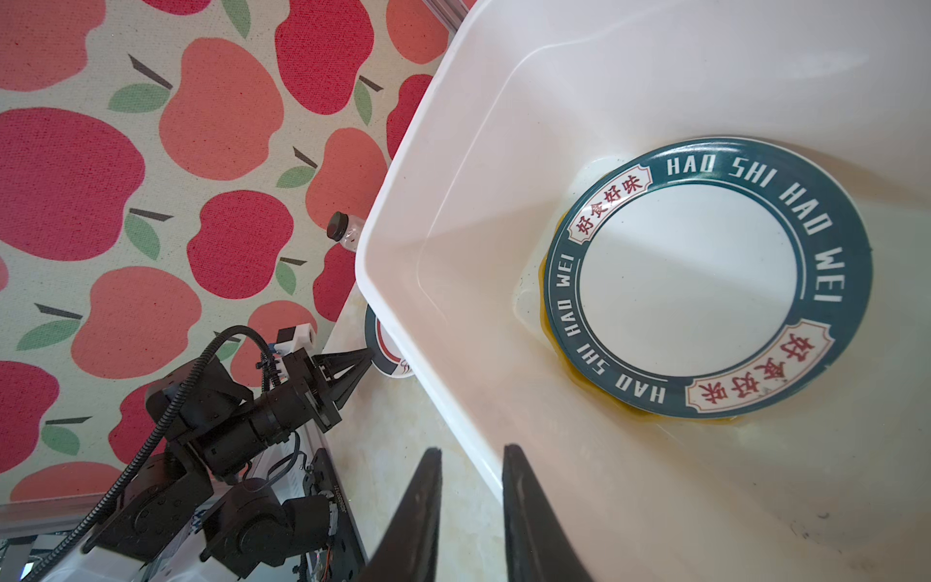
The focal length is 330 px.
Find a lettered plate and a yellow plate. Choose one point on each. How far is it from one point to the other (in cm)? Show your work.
Lettered plate: pixel (706, 282), depth ≈ 21.5 cm
Yellow plate: pixel (571, 370), depth ≈ 26.0 cm
Difference across the image ≈ 9.9 cm
Depth difference = 26.0 - 21.5 = 4.5 cm
Straight-line distance = √(difference across the image² + depth difference²) = √(9.9² + 4.5²) = 10.9 cm
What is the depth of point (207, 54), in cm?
45.4
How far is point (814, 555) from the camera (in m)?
0.17
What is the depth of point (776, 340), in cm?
18.3
